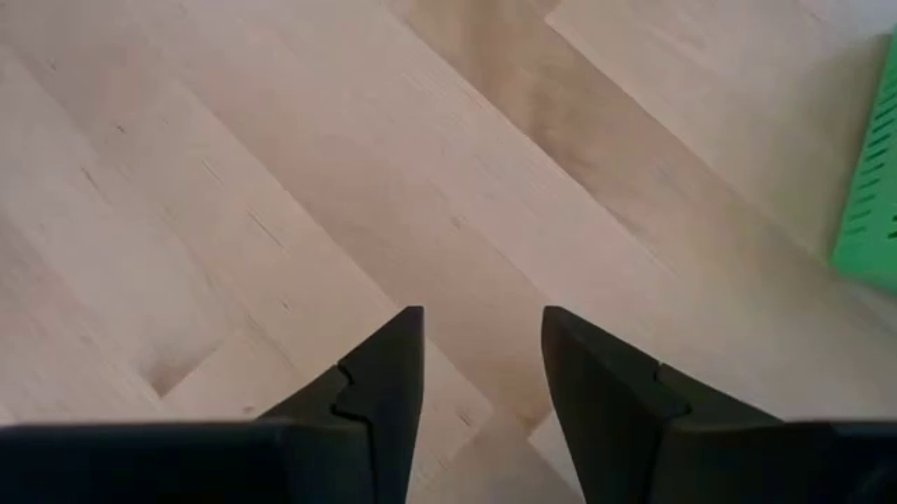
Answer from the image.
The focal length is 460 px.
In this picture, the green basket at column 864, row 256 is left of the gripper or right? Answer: Right
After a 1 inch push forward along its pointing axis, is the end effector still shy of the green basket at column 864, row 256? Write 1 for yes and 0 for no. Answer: 1
